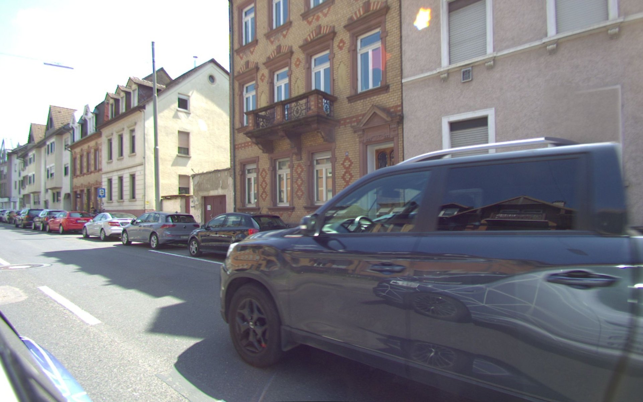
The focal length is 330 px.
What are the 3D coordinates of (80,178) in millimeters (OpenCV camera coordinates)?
(-23157, -2001, 32761)

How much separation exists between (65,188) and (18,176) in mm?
28288

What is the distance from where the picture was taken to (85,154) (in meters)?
31.7

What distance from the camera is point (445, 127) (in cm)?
933

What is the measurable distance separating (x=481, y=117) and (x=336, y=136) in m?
4.78

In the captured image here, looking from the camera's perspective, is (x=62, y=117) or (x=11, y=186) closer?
(x=62, y=117)

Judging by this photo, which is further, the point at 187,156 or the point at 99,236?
the point at 187,156

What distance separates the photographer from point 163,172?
78.8ft

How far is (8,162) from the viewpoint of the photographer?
57.1 metres

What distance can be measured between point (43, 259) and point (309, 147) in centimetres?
926

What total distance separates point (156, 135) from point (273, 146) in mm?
13716

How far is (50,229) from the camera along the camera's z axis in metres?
21.8

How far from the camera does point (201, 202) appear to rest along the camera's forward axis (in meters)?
18.0

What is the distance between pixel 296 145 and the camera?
42.3 feet

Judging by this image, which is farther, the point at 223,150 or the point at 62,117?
the point at 62,117

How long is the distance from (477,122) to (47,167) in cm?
4789

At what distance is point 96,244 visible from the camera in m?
15.0

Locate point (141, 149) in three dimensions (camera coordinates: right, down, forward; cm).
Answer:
(-1221, -343, 2333)

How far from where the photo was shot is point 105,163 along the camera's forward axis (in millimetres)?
28308

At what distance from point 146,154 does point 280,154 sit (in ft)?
45.5

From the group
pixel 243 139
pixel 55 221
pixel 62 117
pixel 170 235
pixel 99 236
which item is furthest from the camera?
pixel 62 117

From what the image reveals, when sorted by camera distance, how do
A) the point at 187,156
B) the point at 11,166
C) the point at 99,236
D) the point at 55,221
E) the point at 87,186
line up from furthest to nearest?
the point at 11,166, the point at 87,186, the point at 187,156, the point at 55,221, the point at 99,236

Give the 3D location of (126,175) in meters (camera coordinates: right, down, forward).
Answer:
(-14.25, -1.80, 25.03)
